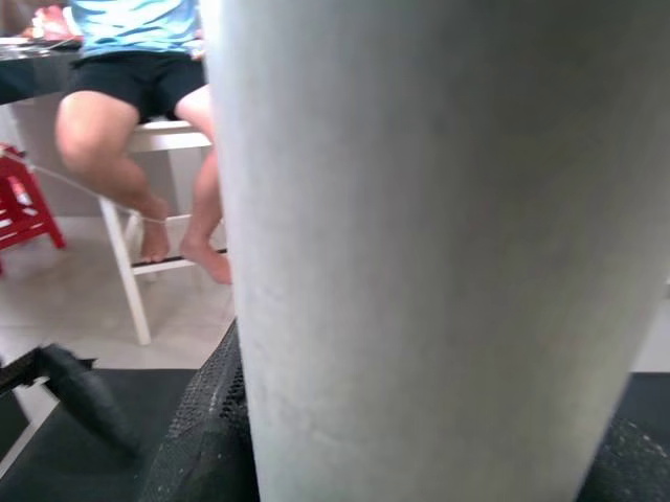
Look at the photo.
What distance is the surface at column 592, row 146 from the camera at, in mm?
Approximately 40 mm.

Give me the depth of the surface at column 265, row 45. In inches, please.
Approximately 1.7 in.

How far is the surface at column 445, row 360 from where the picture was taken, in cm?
Approximately 5.1 cm.

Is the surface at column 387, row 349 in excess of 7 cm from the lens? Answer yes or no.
No.

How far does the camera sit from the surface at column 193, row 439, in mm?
Approximately 61 mm.

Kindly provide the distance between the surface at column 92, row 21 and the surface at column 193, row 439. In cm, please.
Approximately 121.7 cm.

